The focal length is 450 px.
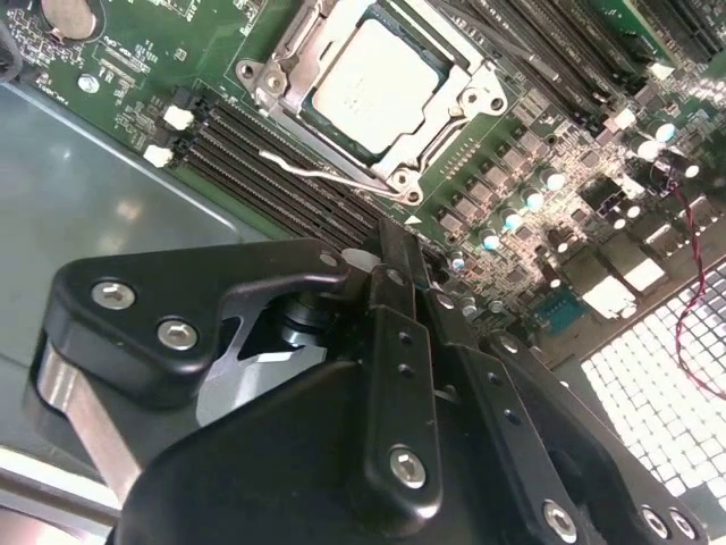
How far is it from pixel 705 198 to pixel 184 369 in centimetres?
24.1

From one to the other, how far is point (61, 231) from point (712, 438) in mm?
311

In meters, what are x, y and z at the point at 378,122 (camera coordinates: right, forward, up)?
(0.007, 0.198, 0.065)

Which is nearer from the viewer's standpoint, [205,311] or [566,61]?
[205,311]

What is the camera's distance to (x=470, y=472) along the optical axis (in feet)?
0.243

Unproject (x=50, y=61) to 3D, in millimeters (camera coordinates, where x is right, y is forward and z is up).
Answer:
(-135, 192, 90)

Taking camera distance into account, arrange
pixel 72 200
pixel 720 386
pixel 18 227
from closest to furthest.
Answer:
pixel 720 386
pixel 72 200
pixel 18 227

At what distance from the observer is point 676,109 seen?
7.94 inches

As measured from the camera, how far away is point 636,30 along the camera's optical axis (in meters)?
0.163

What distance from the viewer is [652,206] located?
0.736 feet

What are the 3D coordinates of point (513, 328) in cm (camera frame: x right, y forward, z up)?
(9.1, 26.7, -3.5)

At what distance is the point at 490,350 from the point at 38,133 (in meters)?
0.211

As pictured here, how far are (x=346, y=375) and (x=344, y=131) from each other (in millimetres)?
141

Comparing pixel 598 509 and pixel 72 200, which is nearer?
pixel 598 509

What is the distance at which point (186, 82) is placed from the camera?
0.645 feet

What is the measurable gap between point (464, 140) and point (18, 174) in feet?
0.702

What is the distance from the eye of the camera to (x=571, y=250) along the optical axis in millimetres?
241

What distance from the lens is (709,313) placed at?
19.4cm

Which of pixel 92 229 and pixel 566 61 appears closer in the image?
pixel 566 61

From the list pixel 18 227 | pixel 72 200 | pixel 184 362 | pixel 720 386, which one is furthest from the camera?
pixel 18 227

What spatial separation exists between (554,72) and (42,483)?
224 mm

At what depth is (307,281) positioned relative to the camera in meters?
0.102

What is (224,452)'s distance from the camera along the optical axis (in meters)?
0.060
